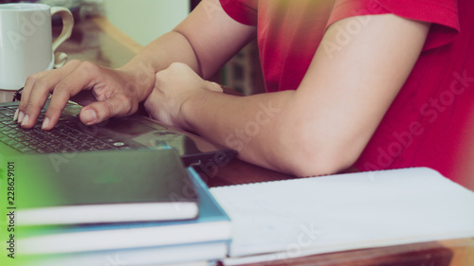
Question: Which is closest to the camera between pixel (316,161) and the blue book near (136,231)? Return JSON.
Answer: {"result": "blue book near (136,231)"}

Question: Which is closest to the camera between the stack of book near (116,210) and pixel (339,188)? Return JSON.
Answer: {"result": "stack of book near (116,210)"}

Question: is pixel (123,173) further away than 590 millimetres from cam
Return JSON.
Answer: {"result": true}

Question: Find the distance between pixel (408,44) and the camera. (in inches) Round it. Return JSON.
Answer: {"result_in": 40}

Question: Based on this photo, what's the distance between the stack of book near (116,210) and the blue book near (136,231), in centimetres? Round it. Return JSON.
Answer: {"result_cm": 3}

